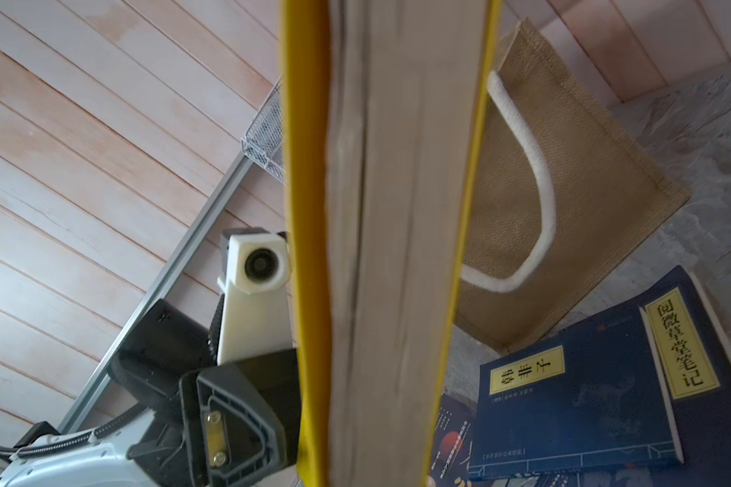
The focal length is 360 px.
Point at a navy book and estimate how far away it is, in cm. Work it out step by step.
Pixel: (572, 400)
Edge pixels: (478, 397), (666, 383)
Size in pixels = sqrt((666 - 478)**2 + (397 - 383)**2) = 189 px
Real size ~ 18.6 cm
Depth = focal length * real size / size in pixels = 360 * 18.6 / 189 = 35.4 cm
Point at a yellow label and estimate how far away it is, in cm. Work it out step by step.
Pixel: (690, 373)
Edge pixels: (664, 295), (697, 394)
Size in pixels = sqrt((697 - 664)**2 + (394 - 295)**2) = 104 px
Real size ~ 8.5 cm
Depth = focal length * real size / size in pixels = 360 * 8.5 / 104 = 29.4 cm
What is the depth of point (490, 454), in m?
0.369
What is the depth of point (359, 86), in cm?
4.1
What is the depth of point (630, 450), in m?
0.267
